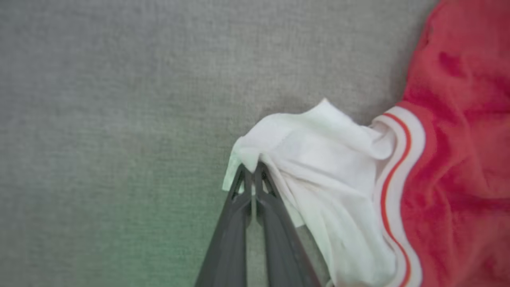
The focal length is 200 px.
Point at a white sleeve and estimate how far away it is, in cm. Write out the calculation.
Location: (318, 159)
Opposite edges: (300, 226), (384, 126)
Apparent span = √((384 − 300)² + (226 − 126)²) = 131 px
Physical span ≈ 7.7 cm
Depth = focal length × physical span ÷ apparent span = 200 × 7.7 ÷ 131 = 11.8 cm
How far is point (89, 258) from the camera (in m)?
0.102
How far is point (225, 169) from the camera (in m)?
0.109
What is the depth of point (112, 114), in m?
0.100
